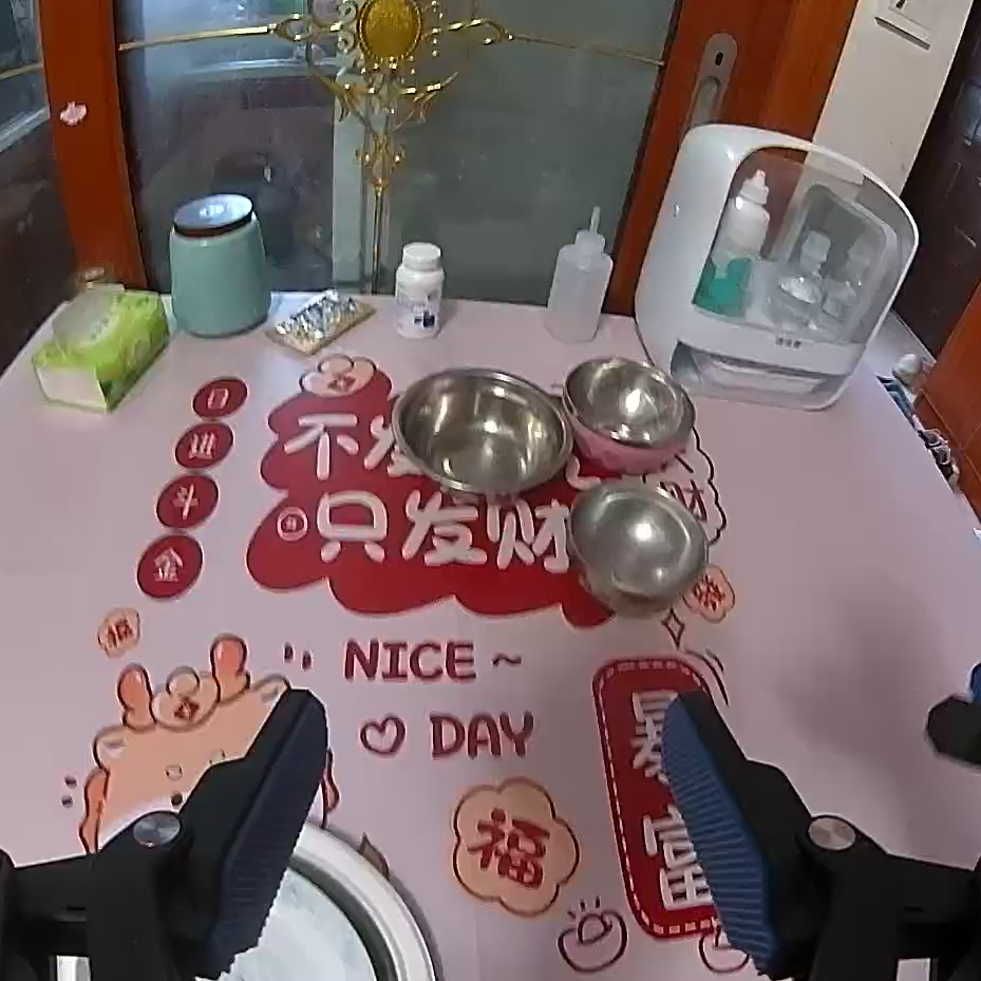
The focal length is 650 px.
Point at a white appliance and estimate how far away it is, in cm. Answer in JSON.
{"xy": [781, 325], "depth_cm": 61.1}
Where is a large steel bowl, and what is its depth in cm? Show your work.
Location: (488, 435)
Endpoints: (395, 433), (569, 433)
Span in pixels = 569 - 395 = 174 px
Physical span: about 14.9 cm
Depth = focal length * physical span / span in pixels = 650 * 14.9 / 174 = 55.7 cm
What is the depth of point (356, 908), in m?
0.327
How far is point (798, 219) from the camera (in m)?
0.559
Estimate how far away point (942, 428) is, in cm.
194.4
